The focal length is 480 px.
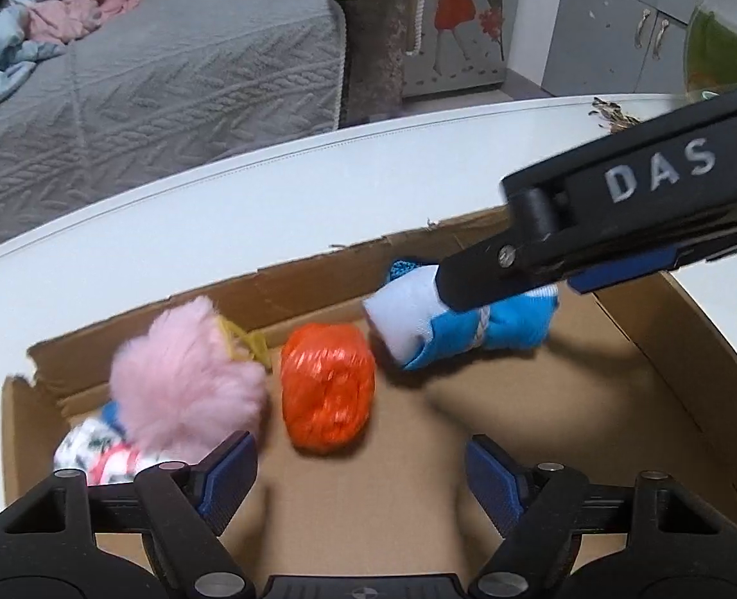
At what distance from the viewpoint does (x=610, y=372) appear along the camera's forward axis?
216mm

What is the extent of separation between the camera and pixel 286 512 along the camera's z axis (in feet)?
0.546

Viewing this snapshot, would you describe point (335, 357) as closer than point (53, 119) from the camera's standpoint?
Yes

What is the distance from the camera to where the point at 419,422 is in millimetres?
195

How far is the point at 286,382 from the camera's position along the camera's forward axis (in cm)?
16.7

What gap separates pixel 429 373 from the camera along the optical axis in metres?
0.211

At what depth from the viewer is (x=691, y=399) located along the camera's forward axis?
0.199 metres

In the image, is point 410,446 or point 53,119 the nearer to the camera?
point 410,446

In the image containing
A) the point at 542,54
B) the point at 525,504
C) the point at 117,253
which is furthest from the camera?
the point at 542,54

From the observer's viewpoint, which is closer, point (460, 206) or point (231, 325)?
point (231, 325)

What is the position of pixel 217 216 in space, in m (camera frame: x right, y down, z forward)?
(-0.093, -0.053, 0.284)

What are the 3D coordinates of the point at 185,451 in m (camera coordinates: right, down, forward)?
(-0.066, 0.054, 0.157)

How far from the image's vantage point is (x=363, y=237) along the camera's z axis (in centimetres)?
27.8

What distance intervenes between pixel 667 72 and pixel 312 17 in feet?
2.664

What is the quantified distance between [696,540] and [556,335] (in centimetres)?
17.5

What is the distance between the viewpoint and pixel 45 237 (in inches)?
10.60

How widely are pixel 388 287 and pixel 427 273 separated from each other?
0.68 inches

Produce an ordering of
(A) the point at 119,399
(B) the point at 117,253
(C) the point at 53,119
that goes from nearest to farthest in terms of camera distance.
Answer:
(A) the point at 119,399, (B) the point at 117,253, (C) the point at 53,119

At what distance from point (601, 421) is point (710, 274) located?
0.586 ft

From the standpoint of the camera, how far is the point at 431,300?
7.24 inches

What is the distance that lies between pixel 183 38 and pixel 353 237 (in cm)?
66.8

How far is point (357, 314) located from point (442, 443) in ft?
0.236

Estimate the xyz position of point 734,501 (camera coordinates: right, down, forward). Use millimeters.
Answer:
(184, 95, 168)
